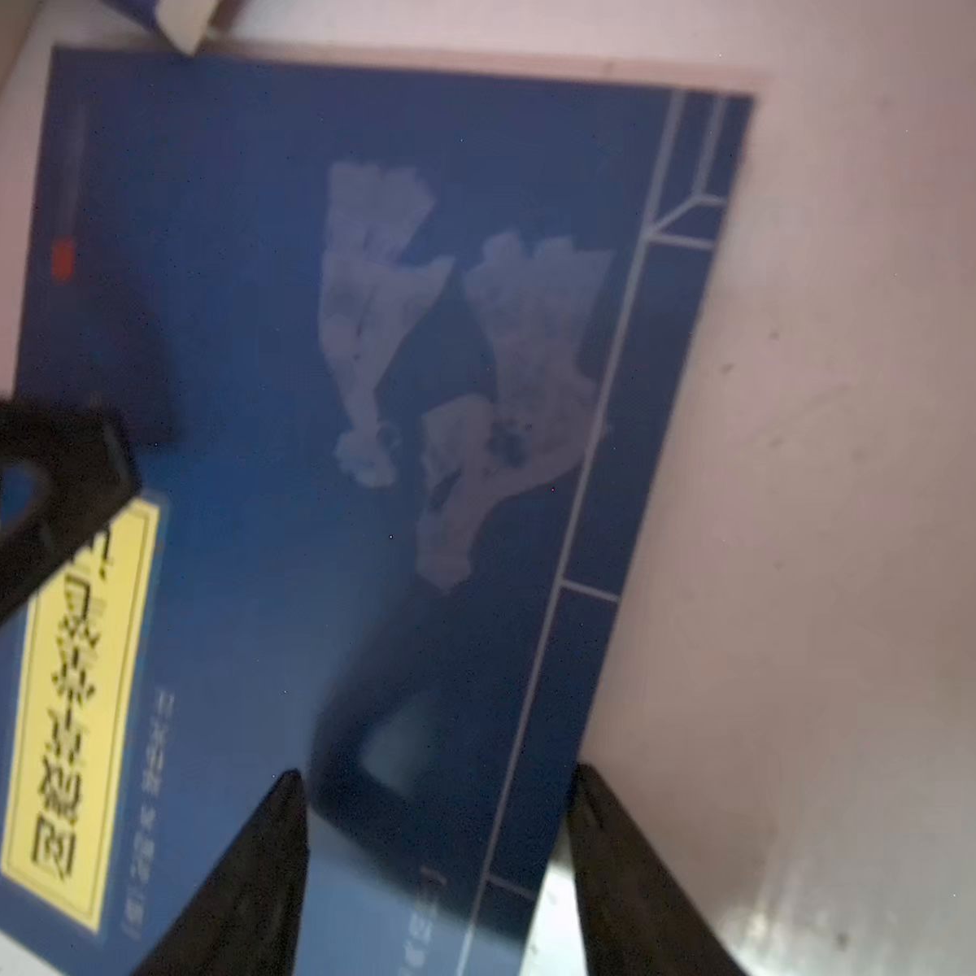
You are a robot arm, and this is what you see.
Prompt: If you crop this photo a little at a time from the top edge, which of the navy book at column 372, row 296 or the yellow title label at column 84, row 612 gets cut off first?
Response: the navy book

Prompt: To blur out the yellow title label at column 84, row 612 for privacy, which half of the image should I blur, left or right?
Response: left

Prompt: If the arm picks up the yellow title label at column 84, row 612 and sets it down on the navy book at column 372, row 296, is its sideways motion in the image leftward?
Response: no

